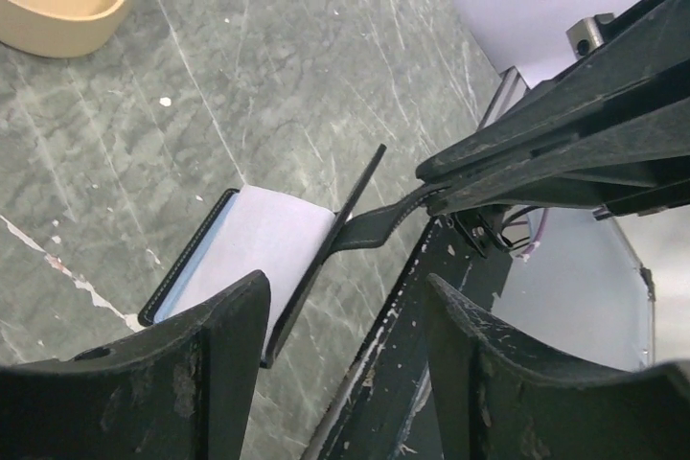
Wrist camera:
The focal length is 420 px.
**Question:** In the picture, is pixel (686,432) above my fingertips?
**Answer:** No.

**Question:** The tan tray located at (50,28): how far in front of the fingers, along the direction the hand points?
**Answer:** The tan tray located at (50,28): 0.13 meters.

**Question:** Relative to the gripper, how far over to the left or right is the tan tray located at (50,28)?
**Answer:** Probably 0.15 meters to the left.

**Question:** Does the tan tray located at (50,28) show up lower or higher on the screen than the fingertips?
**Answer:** In the picture, the tan tray located at (50,28) appears higher than the fingertips.

